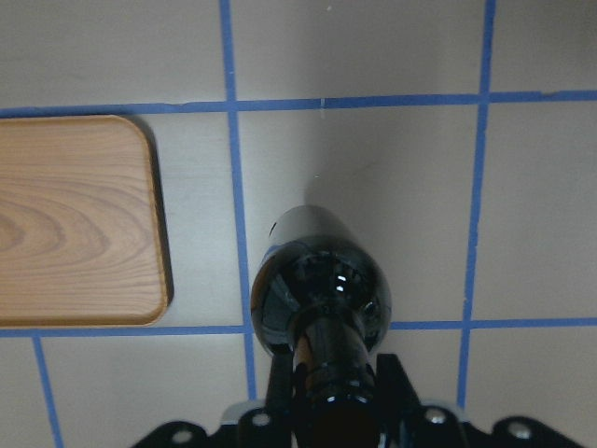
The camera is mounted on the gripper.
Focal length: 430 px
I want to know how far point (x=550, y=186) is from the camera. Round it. I'd estimate 43 centimeters.
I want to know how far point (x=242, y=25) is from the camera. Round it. I'd estimate 40 centimeters.
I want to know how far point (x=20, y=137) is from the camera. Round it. I'd estimate 43 centimeters.
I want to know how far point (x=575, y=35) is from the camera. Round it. I'd estimate 39 centimeters.
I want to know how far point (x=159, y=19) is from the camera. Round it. I'd estimate 40 centimeters.
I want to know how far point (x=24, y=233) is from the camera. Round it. I'd estimate 45 centimeters.
